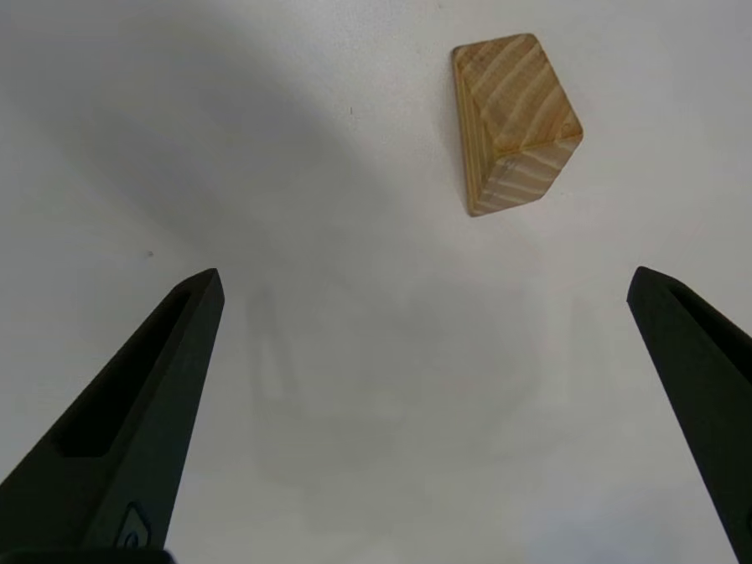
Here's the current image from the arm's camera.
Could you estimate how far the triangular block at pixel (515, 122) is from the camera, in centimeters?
Somewhere near 13.8 centimeters.
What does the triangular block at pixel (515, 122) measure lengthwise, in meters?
Somewhere around 0.047 meters.
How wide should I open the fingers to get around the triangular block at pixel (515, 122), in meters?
Probably around 0.031 meters.
